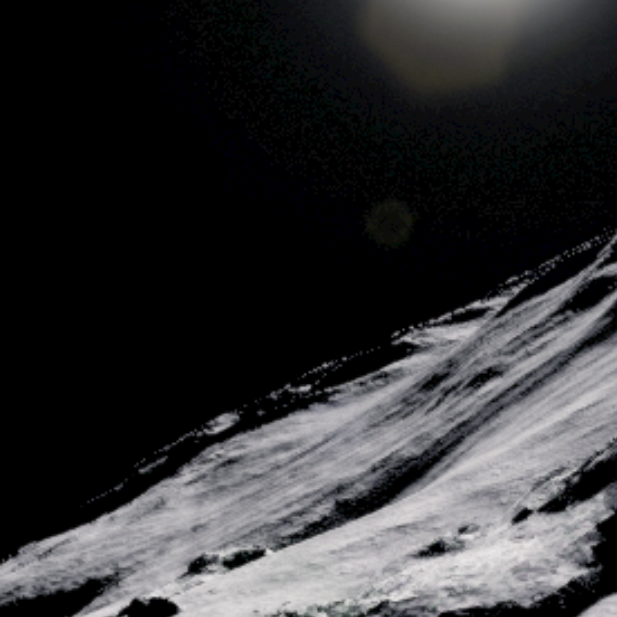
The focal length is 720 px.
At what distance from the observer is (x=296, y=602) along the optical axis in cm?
5789

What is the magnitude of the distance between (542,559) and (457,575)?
16.9ft

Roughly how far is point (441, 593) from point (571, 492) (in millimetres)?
15248

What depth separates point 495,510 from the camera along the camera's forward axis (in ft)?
213

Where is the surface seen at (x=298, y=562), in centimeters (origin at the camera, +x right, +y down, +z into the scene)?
(-66, 2747, 7678)

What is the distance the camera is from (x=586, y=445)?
235 ft

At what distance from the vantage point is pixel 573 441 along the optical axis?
3026 inches

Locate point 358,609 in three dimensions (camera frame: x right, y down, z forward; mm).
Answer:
(3335, 18740, 43935)

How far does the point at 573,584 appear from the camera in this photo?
35.1m

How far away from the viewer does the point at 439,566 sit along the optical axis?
161 feet

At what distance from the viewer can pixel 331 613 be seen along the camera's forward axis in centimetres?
4473

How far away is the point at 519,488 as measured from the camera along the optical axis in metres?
68.7

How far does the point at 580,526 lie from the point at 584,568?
17.7ft

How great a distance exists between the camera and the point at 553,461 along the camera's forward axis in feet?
239

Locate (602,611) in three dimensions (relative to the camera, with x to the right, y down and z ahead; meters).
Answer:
(13.95, 14.36, 32.44)
